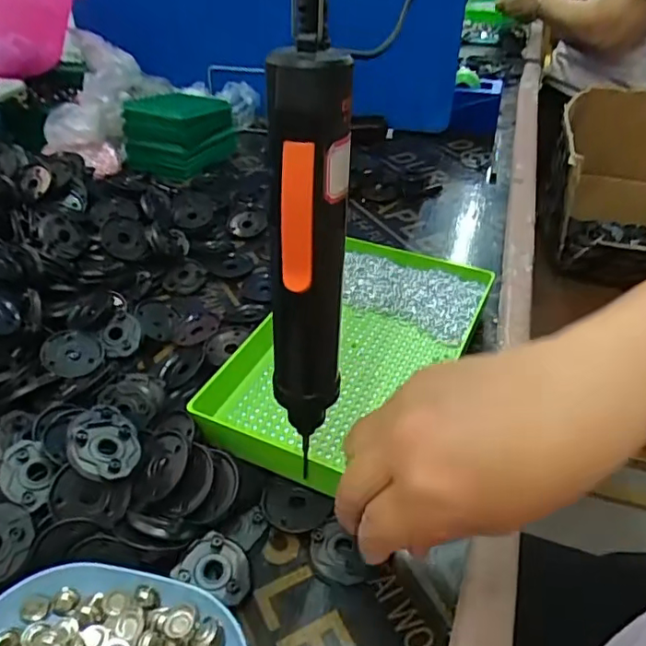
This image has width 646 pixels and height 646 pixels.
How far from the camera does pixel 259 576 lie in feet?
1.031

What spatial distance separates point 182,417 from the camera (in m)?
0.362

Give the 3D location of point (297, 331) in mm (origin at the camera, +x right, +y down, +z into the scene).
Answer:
(-12, 4, 267)

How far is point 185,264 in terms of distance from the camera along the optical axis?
53.7cm

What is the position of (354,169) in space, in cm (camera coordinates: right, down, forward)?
(3.8, -18.7, 67.8)

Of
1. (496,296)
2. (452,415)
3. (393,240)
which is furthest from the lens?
(393,240)

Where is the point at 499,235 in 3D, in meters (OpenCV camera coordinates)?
(0.194, -0.096, 0.611)

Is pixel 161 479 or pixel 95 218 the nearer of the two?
pixel 161 479

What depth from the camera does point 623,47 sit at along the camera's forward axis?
3.991 ft

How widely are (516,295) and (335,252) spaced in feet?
1.004

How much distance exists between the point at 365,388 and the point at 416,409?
165 millimetres

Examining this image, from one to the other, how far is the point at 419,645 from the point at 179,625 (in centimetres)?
12.3

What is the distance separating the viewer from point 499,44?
4.027 ft

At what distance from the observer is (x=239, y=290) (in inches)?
20.78

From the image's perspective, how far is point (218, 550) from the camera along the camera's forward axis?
311mm

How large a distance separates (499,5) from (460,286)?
1.103 meters

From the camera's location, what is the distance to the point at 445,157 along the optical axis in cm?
77.5

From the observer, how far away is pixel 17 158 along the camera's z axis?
1.752ft

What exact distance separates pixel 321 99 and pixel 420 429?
13.8 centimetres

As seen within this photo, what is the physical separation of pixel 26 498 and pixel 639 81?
1.273 meters

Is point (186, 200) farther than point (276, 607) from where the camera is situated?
Yes

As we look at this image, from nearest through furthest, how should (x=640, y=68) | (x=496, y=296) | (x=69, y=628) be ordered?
1. (x=69, y=628)
2. (x=496, y=296)
3. (x=640, y=68)
